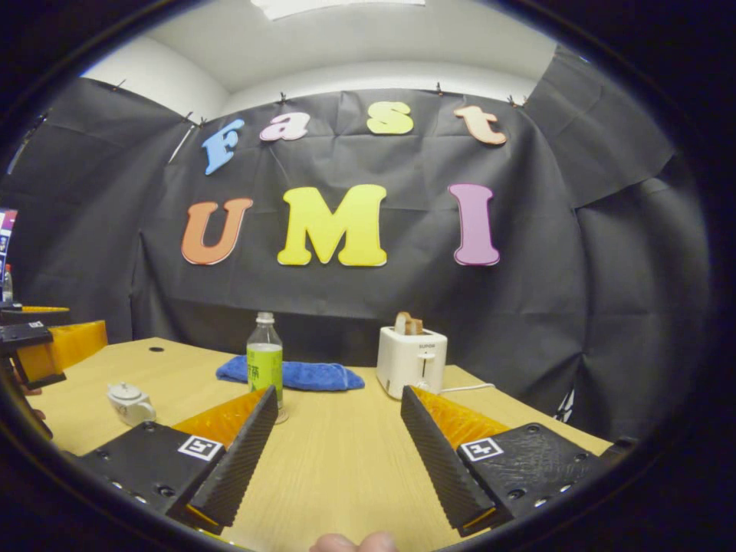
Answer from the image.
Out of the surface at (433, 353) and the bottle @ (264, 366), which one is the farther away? The surface at (433, 353).
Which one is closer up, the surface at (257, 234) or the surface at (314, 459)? The surface at (314, 459).
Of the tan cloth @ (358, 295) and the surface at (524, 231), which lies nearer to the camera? Tan cloth not visible.
